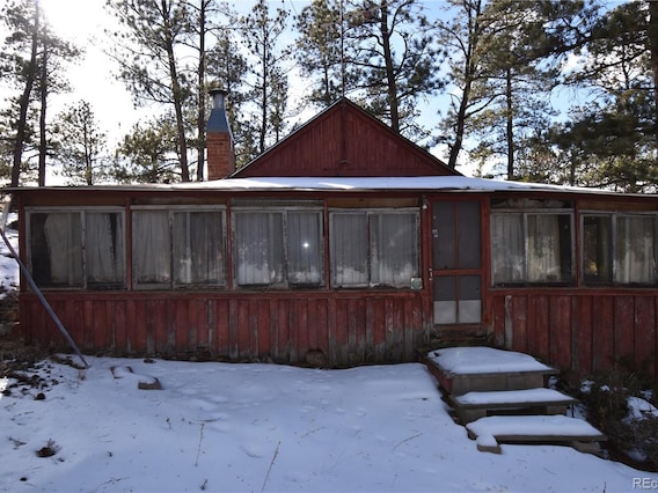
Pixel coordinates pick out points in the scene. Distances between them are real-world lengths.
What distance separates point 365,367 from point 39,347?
482 cm

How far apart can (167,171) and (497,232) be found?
47.0ft

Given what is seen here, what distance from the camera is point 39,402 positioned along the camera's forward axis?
4.26 meters

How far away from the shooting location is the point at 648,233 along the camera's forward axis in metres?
6.48

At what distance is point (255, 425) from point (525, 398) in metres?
3.36

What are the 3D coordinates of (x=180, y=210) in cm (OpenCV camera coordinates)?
(-241, -59, 629)

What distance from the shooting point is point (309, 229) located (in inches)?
253

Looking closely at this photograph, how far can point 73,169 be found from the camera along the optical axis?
2078cm

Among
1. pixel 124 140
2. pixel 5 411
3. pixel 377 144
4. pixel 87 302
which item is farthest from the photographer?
pixel 124 140

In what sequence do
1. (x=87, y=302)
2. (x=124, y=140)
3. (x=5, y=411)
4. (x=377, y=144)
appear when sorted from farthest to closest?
(x=124, y=140) → (x=377, y=144) → (x=87, y=302) → (x=5, y=411)

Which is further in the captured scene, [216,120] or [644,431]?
[216,120]

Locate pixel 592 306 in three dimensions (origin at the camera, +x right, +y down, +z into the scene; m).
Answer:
(4.42, 1.00, 6.36)

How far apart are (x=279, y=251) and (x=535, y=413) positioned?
4.32 metres

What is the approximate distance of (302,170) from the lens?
8632 mm

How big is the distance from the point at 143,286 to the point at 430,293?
4.69 meters

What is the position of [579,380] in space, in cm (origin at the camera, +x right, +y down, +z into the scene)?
(405, 216, 612)

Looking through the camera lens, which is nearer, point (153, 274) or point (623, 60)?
point (153, 274)

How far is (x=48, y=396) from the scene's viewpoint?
4.40 meters

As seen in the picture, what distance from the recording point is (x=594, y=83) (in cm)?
1038

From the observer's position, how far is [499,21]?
1227 centimetres

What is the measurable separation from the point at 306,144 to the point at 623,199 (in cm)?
615

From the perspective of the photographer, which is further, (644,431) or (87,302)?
(87,302)

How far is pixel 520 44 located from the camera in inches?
406
